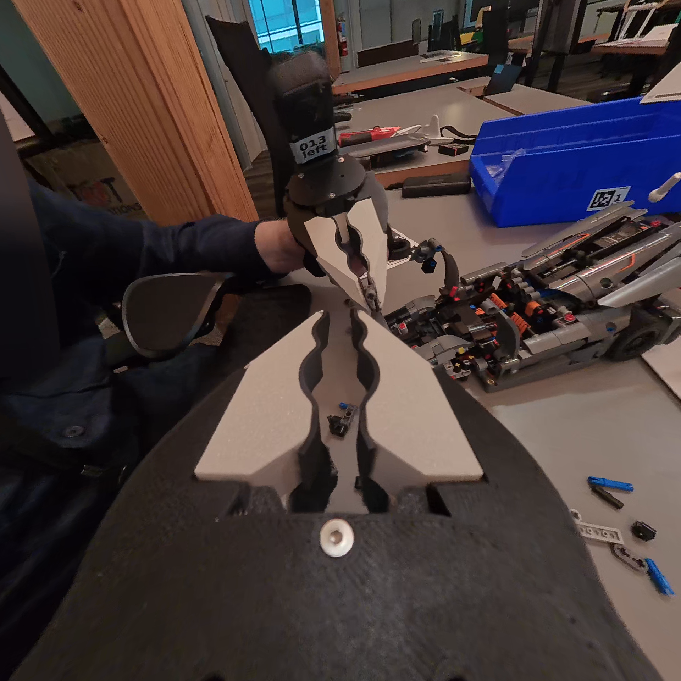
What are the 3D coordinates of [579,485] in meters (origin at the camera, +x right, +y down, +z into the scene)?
(0.167, 0.102, 0.200)

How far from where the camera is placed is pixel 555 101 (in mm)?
813

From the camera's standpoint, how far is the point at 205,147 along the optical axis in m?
0.55

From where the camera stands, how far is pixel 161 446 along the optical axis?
6.9 centimetres

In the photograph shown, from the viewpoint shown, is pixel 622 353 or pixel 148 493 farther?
pixel 622 353

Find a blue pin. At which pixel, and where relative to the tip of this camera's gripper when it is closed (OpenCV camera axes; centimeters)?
(343, 406), offset (0.3, 7.6, 11.5)

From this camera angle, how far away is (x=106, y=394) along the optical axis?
26.6cm

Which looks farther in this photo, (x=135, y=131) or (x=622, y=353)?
(x=135, y=131)

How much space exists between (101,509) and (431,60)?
89.05 inches

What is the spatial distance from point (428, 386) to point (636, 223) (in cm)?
30.5

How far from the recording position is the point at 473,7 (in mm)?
4556

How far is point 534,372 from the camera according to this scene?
248mm

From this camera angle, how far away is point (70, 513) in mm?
210

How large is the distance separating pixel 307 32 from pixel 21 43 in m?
4.45

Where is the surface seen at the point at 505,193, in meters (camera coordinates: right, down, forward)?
(0.237, -0.210, 0.408)

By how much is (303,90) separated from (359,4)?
7041 mm

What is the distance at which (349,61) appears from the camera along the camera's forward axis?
493.5 centimetres

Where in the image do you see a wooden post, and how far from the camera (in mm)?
(147,110), 476 mm

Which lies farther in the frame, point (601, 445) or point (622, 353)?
point (622, 353)
